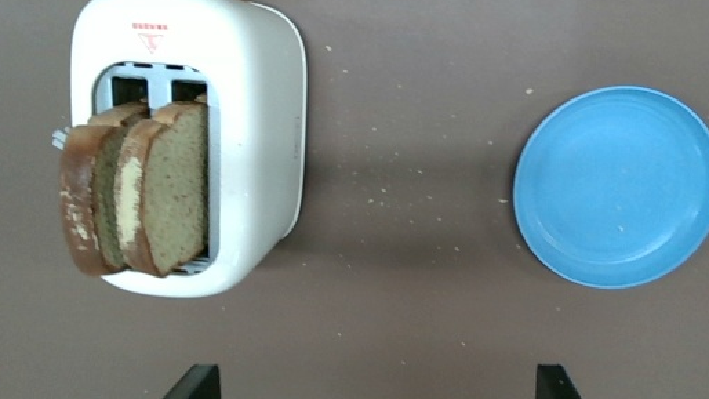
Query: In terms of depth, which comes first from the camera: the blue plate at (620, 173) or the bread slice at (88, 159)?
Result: The bread slice, it seems.
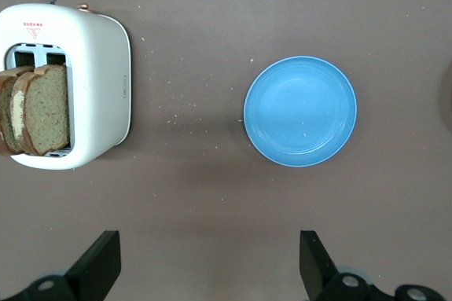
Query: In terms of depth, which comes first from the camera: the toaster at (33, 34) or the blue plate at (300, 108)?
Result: The toaster, it seems.
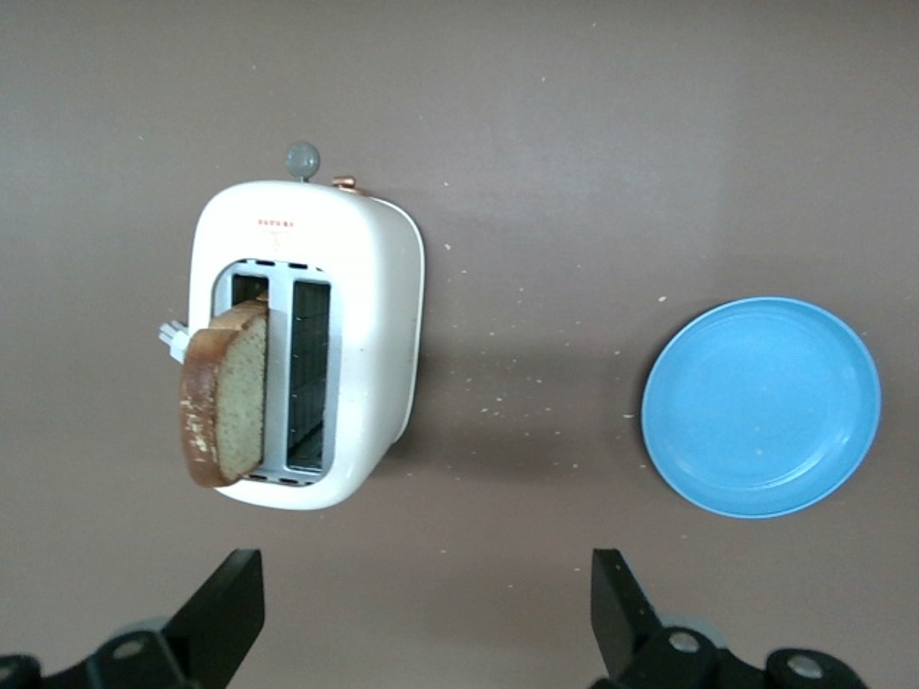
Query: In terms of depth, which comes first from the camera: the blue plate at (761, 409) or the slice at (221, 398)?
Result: The slice, it seems.
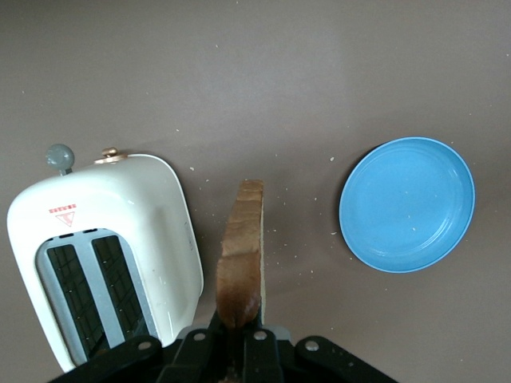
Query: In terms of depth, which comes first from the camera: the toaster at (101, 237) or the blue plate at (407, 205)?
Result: The toaster, it seems.
